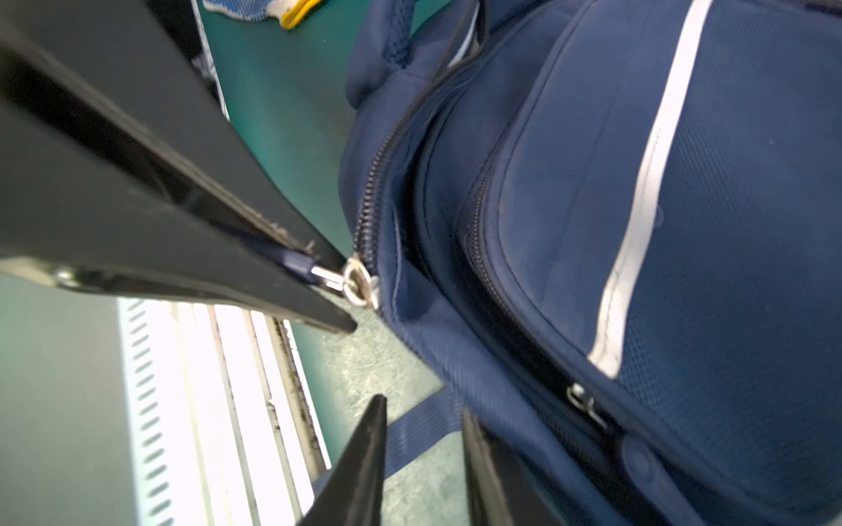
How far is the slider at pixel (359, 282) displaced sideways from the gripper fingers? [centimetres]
left 2
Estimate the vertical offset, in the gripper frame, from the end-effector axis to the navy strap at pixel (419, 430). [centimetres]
down 10
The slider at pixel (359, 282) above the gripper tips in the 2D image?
Yes
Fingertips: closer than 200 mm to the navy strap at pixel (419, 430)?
Yes
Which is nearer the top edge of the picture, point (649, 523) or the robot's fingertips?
The robot's fingertips
